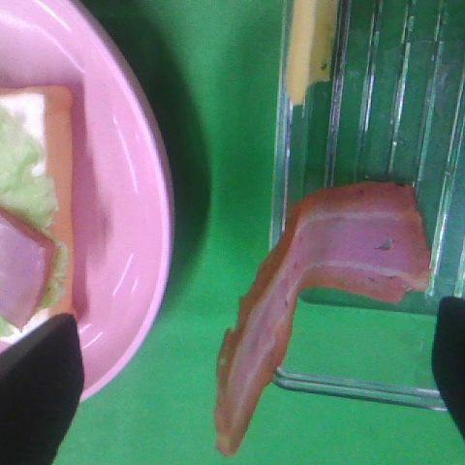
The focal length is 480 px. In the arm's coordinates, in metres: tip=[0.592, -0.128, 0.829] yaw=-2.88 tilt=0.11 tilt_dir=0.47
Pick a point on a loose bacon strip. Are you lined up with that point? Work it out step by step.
Loose bacon strip: pixel (325, 263)
Where the gripper would land: (248, 340)
Offset right in the picture ≈ 0.025 m
Offset up in the picture ≈ -0.017 m, after correcting for the viewing angle (in raw pixels, the point is above the landing spot)
Picture right, in the arm's axes = (cos(yaw), sin(yaw)) = (cos(-2.88), sin(-2.88)) = (-0.966, -0.259)
Picture up, in the arm's axes = (-sin(yaw), cos(yaw)) = (0.259, -0.966)
Move = offset right · picture right + offset up · picture up = 0.025 · (-0.966, -0.259) + (-0.017) · (0.259, -0.966) = (-0.029, 0.010) m
New position = tip + move = (0.592, -0.128) + (-0.029, 0.010) = (0.563, -0.118) m
Length of the move = √((-0.029)² + 0.010²) = 0.031 m
Lined up (within 0.02 m)? 0.031 ≥ 0.02, so no
